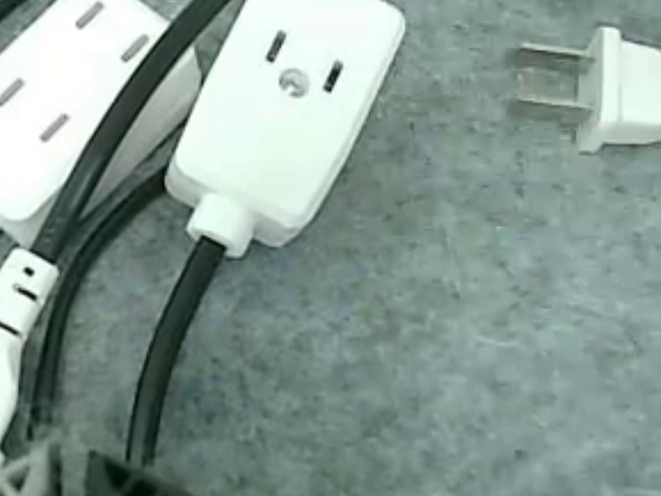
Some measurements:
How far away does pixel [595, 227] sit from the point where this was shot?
roughly 18.6 centimeters
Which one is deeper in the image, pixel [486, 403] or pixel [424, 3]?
pixel [424, 3]
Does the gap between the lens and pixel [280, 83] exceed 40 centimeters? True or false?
false
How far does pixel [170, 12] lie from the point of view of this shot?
roughly 19.8 centimeters
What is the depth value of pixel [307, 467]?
roughly 16.5 centimeters
